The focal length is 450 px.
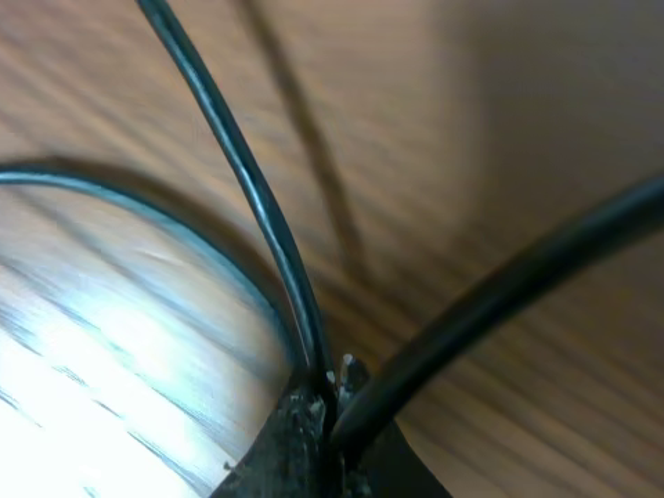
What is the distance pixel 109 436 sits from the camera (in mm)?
104

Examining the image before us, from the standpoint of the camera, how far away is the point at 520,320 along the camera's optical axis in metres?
0.111

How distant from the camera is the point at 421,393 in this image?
10.9cm

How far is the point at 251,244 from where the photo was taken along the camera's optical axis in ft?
0.345

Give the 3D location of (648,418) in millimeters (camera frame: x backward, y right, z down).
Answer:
(-115, 80, 43)

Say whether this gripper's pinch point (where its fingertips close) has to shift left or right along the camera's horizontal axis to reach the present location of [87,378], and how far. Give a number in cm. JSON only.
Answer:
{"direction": "left", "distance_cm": 5.4}

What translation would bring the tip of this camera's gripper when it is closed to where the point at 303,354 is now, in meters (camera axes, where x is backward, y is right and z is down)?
(-0.011, -0.004, -0.010)

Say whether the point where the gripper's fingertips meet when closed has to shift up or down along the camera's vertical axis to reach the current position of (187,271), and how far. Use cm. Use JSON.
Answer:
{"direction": "up", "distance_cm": 2.9}

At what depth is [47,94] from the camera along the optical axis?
10.0 centimetres

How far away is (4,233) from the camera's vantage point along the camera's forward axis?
0.100 metres

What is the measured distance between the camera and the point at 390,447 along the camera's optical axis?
0.207 feet

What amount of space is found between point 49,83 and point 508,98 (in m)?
0.108

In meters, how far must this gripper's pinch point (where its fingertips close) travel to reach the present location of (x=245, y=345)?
0.024

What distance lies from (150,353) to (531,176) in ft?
0.330

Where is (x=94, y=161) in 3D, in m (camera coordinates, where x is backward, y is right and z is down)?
(-0.102, -0.055, -0.020)

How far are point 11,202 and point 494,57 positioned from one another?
119 millimetres

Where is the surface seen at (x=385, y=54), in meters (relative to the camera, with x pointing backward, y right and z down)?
(-0.106, 0.013, -0.046)

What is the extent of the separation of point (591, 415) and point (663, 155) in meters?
0.067

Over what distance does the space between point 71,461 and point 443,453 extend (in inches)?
3.50

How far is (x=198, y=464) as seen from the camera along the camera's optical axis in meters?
0.106

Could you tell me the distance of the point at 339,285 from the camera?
107 mm
